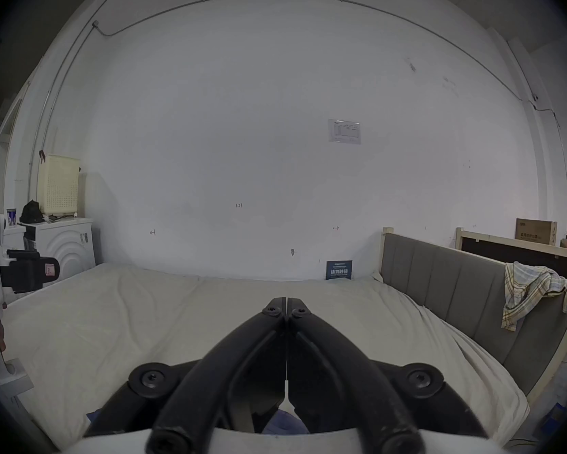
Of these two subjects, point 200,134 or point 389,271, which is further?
point 200,134

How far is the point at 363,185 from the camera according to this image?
3.883 feet

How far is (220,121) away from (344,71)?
992 mm

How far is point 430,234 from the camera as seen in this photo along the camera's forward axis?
1.23 m

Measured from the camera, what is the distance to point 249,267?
3.967 ft

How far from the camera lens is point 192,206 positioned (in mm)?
1166

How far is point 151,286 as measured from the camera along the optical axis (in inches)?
34.84

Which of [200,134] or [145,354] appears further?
[200,134]

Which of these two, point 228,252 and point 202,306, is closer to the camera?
point 202,306

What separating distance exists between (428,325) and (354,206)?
0.84 metres

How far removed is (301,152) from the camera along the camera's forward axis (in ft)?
3.78

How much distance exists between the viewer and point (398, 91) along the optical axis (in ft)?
3.64

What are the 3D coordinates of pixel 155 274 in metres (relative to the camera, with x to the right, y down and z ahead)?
(-0.828, 0.315, 1.060)

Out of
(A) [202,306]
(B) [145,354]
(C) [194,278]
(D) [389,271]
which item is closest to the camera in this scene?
(B) [145,354]

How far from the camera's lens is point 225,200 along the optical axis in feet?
3.83

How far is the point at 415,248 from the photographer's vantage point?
79.7 cm

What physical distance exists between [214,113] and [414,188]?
151.9cm

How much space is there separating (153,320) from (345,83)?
70.07 inches

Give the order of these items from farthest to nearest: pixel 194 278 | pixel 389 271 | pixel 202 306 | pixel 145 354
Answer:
pixel 194 278 > pixel 389 271 > pixel 202 306 > pixel 145 354

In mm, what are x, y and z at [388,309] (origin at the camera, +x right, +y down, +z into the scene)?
(460, 367, 722)

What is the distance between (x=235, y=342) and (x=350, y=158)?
1.28 metres

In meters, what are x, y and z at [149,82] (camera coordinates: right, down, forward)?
(-1.122, -1.174, 1.041)

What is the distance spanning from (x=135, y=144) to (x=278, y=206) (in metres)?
1.21
